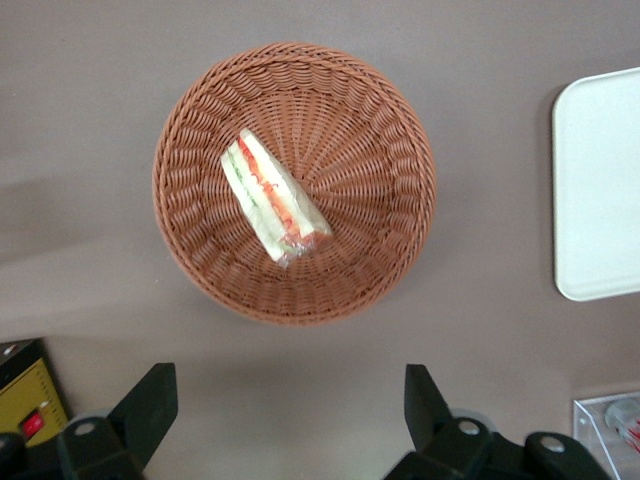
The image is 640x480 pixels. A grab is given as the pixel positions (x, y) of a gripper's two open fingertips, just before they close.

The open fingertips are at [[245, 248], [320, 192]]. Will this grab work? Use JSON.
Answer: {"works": true}

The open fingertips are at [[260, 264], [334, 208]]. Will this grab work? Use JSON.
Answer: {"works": true}

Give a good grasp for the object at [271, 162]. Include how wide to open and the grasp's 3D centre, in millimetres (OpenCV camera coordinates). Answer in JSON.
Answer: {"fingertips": [[248, 233], [307, 194]], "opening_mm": 68, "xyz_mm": [-42, -29, 362]}

